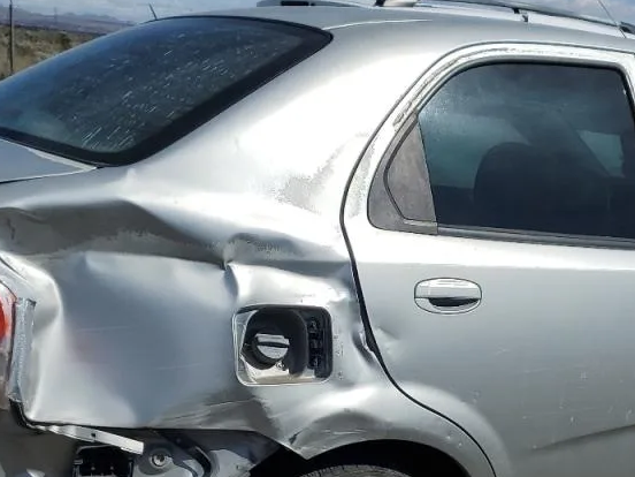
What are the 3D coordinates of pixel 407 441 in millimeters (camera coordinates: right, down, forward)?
(224, 504, 3169)

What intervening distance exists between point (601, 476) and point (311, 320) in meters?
1.11

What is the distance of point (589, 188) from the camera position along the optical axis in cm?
362

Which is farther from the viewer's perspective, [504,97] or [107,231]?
[504,97]

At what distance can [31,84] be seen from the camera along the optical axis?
3847 mm

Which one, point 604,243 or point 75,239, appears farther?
point 604,243

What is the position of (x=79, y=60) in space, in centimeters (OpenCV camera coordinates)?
(-69, -52, 390)

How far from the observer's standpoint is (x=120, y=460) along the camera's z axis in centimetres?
289

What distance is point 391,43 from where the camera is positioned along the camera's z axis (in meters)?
3.40

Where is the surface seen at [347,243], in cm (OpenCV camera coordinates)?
(7, 1, 307)

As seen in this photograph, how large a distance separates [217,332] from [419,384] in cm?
55

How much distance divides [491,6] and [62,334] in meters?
1.91

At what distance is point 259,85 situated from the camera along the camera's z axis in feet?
10.6

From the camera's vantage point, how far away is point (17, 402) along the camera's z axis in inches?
108

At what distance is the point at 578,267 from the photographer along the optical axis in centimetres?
345

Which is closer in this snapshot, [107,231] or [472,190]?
[107,231]

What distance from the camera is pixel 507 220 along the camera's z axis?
342 centimetres

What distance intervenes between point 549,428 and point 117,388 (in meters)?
1.22

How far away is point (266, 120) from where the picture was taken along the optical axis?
3.13 meters

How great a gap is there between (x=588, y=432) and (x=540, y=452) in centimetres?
17

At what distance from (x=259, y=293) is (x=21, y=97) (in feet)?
3.90
